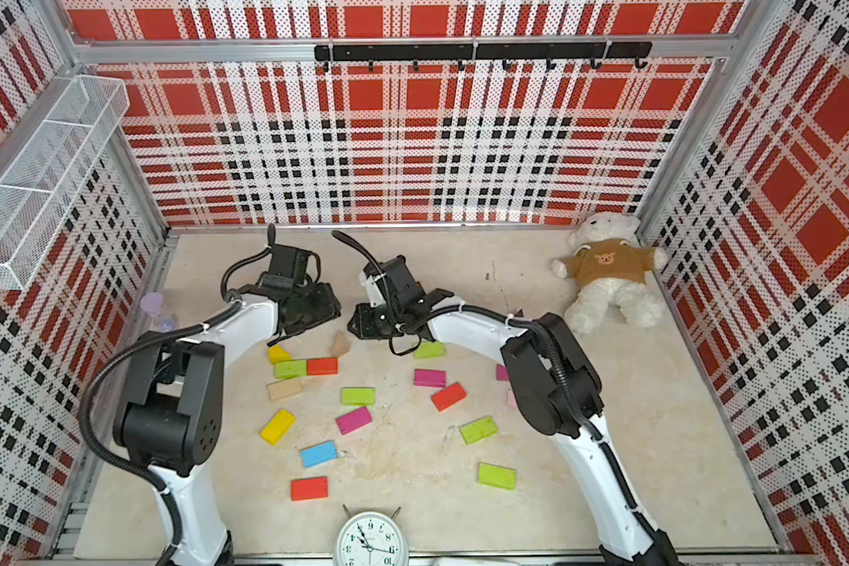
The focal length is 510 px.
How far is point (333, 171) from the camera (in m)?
1.173
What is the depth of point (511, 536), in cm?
78.7
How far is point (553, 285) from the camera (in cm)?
112.4
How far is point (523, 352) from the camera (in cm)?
60.8
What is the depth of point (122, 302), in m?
1.121
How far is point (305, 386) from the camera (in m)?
0.968
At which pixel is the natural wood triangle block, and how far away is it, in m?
(340, 343), 1.028 m
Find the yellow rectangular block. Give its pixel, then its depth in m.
(277, 425), 0.914 m
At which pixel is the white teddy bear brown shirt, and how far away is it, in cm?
(607, 266), 105.8 cm
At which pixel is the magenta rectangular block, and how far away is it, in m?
(347, 423), 0.918 m
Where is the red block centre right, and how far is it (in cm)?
(446, 398), 95.3 cm
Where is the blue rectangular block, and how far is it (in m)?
(316, 454), 0.887 m
